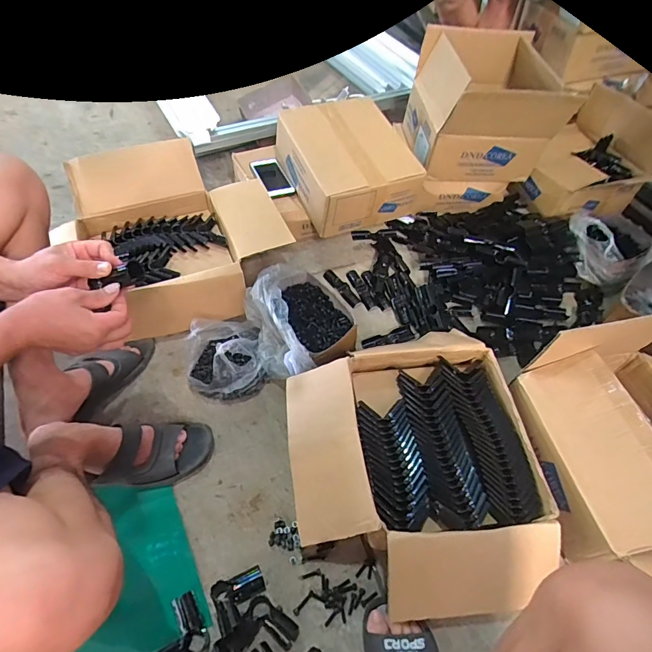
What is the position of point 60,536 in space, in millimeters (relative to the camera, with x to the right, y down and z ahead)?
(-243, 193, 384)

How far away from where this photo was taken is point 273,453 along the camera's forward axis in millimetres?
804

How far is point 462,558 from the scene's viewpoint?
612 millimetres

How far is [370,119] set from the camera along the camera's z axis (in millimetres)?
1092

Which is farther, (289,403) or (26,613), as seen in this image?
(289,403)

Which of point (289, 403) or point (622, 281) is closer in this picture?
point (289, 403)

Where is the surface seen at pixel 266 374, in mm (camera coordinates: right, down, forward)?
(-125, 101, 881)

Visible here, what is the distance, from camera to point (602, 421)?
68.3cm

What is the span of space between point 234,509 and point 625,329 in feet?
2.517

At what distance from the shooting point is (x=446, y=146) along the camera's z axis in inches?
41.16

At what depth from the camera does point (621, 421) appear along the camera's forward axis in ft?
2.189

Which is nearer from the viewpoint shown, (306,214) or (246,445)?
(246,445)

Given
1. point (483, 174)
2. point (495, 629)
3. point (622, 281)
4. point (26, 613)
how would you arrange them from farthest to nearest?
point (483, 174) → point (622, 281) → point (495, 629) → point (26, 613)

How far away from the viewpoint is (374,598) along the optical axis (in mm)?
676

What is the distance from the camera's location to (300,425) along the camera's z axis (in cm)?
73.7

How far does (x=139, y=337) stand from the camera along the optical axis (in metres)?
0.927

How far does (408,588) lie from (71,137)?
1.603 m

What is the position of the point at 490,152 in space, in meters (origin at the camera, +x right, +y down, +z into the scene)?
(0.424, -0.446, 1.075)

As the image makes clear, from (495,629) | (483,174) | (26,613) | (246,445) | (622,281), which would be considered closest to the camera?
(26,613)

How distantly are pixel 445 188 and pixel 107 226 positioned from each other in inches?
34.42

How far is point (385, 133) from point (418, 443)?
78.8cm

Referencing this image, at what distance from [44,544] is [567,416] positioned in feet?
2.422

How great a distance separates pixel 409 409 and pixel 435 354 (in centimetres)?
13.7
